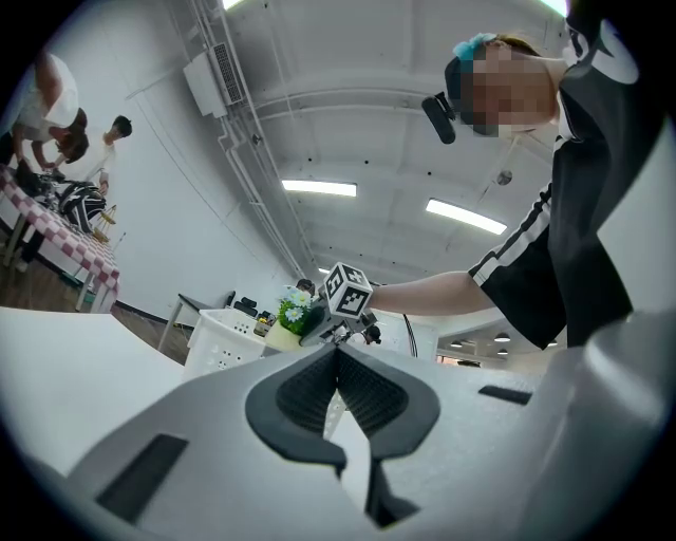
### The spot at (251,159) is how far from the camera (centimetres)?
around 246.0 cm

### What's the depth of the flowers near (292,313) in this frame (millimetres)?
around 362 mm

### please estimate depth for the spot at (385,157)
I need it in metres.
around 2.196 m

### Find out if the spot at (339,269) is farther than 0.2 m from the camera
yes

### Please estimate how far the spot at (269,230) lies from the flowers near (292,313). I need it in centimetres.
around 370.2 cm

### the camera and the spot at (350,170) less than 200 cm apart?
no

